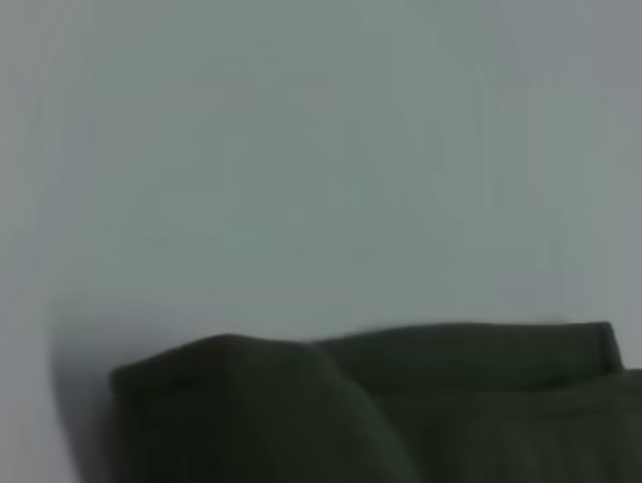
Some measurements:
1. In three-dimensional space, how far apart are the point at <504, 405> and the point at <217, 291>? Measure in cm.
11.8 cm
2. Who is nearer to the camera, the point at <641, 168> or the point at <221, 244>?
the point at <221, 244>
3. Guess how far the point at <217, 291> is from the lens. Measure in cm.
24.3 cm
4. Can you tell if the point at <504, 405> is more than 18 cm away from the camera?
yes
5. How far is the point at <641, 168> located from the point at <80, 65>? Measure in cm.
40.0 cm
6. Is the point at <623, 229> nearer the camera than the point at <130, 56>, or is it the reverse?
the point at <130, 56>
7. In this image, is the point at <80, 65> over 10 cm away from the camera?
yes
